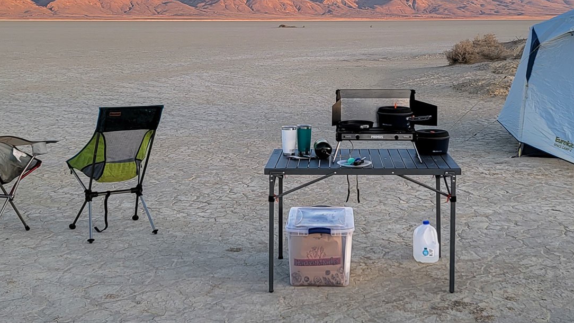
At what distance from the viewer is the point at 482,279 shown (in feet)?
15.8

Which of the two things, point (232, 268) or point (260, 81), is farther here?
point (260, 81)

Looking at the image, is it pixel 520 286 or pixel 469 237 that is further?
pixel 469 237

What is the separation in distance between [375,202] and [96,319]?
319 cm

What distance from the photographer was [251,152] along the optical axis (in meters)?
9.37

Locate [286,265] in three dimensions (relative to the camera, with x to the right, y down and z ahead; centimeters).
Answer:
(0, 74, 521)

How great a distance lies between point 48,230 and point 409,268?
119 inches

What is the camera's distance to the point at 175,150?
9.61 m

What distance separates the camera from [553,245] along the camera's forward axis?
18.0ft

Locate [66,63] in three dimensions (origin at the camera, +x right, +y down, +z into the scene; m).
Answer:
(-7.87, -3.56, 26.59)

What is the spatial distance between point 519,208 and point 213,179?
128 inches

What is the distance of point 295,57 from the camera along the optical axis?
30.1 m

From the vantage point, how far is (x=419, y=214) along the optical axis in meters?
6.39

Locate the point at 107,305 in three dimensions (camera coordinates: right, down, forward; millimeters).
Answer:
(-1087, 872, 4568)

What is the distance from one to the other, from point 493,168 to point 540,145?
81 centimetres

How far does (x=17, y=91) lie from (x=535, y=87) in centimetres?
1232

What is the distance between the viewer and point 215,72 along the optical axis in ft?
73.0

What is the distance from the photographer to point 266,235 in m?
5.88

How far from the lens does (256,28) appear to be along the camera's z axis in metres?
79.7

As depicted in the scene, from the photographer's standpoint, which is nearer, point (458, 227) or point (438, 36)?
point (458, 227)

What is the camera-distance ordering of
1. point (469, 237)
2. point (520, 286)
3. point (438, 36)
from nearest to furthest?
point (520, 286) < point (469, 237) < point (438, 36)

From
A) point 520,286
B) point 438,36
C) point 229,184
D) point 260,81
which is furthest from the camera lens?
point 438,36

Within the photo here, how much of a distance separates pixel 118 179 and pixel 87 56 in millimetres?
26190
